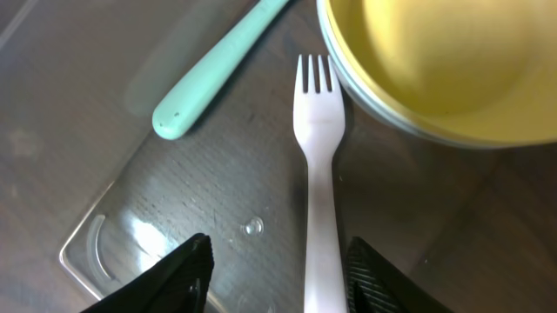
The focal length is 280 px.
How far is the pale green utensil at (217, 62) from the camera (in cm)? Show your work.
True span ~ 1.7 cm
Edges: (206, 54), (230, 73)
Apparent span = sqrt((230 - 206)**2 + (73 - 54)**2) = 31 px
Depth = focal length * true span / apparent span = 280 * 1.7 / 31 = 15.4 cm
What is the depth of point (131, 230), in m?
0.156
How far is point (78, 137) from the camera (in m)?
0.162
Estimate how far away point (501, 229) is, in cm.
14.6
